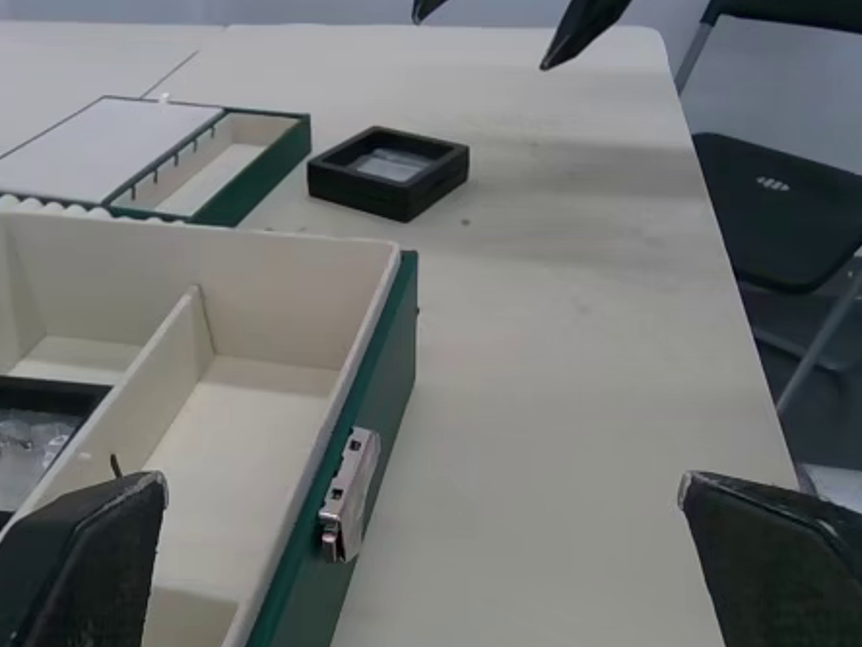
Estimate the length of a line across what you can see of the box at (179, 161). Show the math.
Actual size ≈ 16.1 cm
Edges: (21, 144), (286, 173)
Apparent size = √((286 - 21)² + (173 - 144)²) = 267 px
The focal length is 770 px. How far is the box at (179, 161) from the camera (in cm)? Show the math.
Depth = focal length × actual size / apparent size = 770 × 16.1 / 267 = 46.4 cm
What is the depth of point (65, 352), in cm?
31.3
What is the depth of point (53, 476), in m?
0.218
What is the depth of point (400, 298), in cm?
24.6
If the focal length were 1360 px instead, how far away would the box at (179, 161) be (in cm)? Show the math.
Depth = focal length × actual size / apparent size = 1360 × 16.1 / 267 = 82.0 cm
